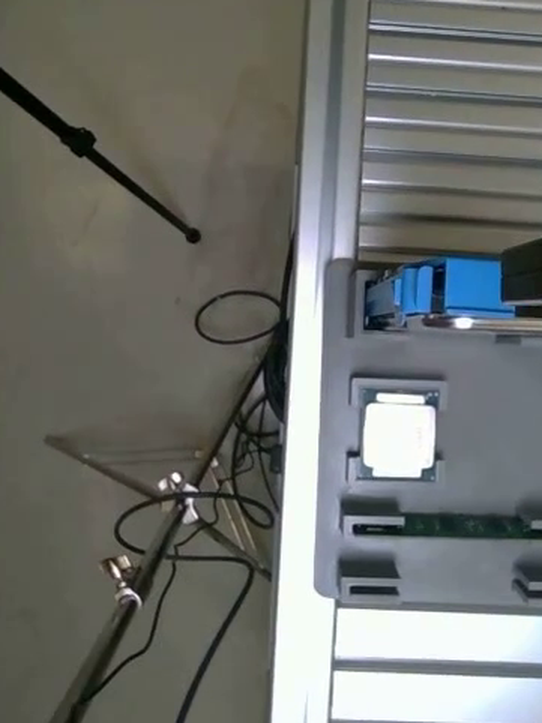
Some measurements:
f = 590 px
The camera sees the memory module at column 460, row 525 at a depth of 0.353 m.
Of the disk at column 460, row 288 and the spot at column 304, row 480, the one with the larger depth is the spot at column 304, row 480.
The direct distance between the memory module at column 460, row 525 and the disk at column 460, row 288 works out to 0.197 m.
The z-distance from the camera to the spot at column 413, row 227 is 0.362 m.
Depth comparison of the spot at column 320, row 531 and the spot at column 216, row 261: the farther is the spot at column 216, row 261.
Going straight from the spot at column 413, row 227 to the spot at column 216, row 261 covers 0.873 m.
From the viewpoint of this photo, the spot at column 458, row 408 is 0.362 m away.
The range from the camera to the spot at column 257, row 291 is 1.200 m.
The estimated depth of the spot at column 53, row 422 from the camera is 1.232 m.
